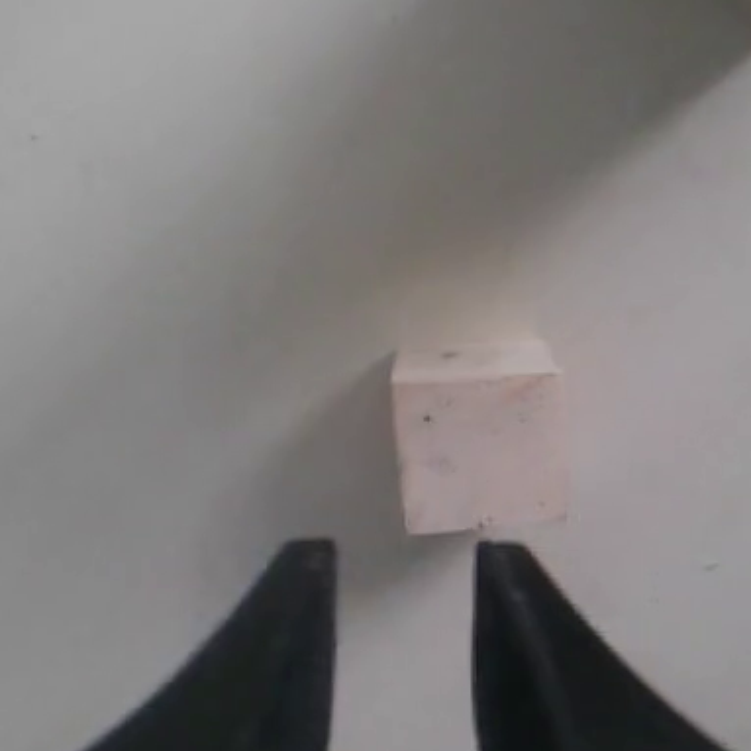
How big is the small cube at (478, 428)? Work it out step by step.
Real span ≈ 4.7 cm
Edge pixels: (473, 347), (486, 528)
Span in pixels = √((486 - 473)² + (528 - 347)²) = 181 px
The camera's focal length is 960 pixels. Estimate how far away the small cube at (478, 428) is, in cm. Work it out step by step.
Depth = focal length × real span / span in pixels = 960 × 4.7 / 181 = 24.9 cm
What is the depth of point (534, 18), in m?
0.245
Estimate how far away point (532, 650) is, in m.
0.104
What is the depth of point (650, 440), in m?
0.267
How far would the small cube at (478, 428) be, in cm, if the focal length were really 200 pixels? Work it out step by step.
Depth = focal length × real span / span in pixels = 200 × 4.7 / 181 = 5.2 cm
